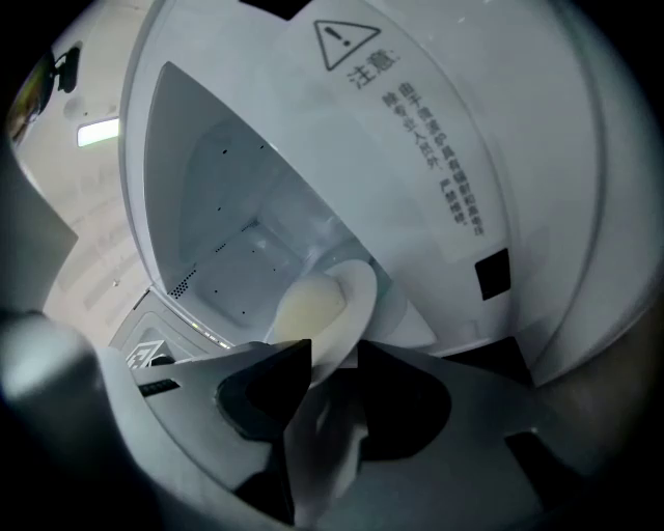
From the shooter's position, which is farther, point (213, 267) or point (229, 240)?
point (229, 240)

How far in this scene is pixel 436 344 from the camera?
0.075 m

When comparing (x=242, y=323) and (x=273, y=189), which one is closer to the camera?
(x=242, y=323)

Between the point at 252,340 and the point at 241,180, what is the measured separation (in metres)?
0.258

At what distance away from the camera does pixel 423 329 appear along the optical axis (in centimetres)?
7.9

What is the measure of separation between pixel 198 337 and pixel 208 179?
0.226m

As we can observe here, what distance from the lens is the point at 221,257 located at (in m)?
0.265

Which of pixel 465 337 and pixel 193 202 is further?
pixel 193 202

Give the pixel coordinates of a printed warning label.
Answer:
[425, 144]

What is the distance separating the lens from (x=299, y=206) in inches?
13.14

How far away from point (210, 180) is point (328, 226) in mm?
251

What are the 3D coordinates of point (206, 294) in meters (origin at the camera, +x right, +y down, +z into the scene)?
(-0.215, 0.051, 0.219)

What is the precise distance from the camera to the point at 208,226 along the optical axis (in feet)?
0.660

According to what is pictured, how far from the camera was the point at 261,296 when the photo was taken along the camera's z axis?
11.92 inches

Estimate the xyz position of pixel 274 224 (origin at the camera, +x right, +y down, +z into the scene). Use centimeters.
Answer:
(-14.9, -9.8, 36.8)

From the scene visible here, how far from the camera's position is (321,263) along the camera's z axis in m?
0.302

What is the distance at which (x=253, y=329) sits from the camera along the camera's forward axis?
9.93 inches

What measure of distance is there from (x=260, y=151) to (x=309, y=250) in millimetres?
257
